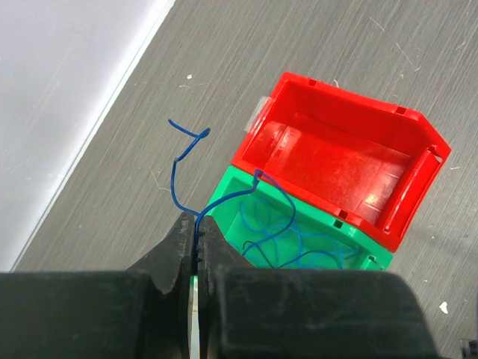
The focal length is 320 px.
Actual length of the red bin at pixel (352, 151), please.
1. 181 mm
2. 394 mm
1
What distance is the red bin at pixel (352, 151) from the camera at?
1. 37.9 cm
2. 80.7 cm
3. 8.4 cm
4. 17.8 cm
1
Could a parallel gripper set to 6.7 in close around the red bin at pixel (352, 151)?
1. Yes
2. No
1
